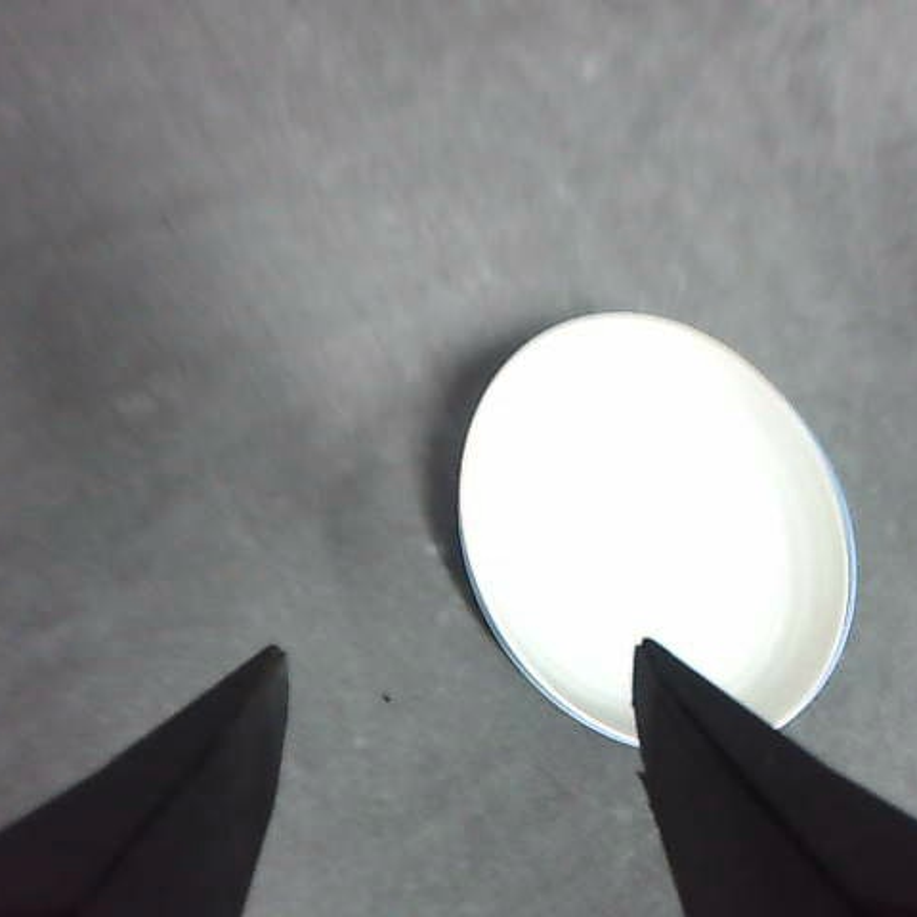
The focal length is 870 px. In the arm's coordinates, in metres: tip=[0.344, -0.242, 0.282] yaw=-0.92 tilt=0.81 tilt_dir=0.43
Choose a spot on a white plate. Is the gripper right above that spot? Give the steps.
White plate: at (652, 516)
Where the gripper would land: (327, 791)
Offset right in the image: about 0.154 m
Offset up in the image: about 0.129 m
Image right, in the arm's axes = (cos(yaw), sin(yaw)) = (cos(-0.92), sin(-0.92)) = (0.606, -0.796)
Image up, in the arm's axes = (-sin(yaw), cos(yaw)) = (0.796, 0.606)
Move = offset right * image right + offset up * image up = 0.154 * (0.606, -0.796) + 0.129 * (0.796, 0.606) = (0.196, -0.044) m
New position = tip + move = (0.344, -0.242) + (0.196, -0.044) = (0.540, -0.286) m
Length of the move = sqrt(0.196^2 + (-0.044)^2) = 0.201 m
Lined up (within 0.02 m)? 0.201 >= 0.02, so no
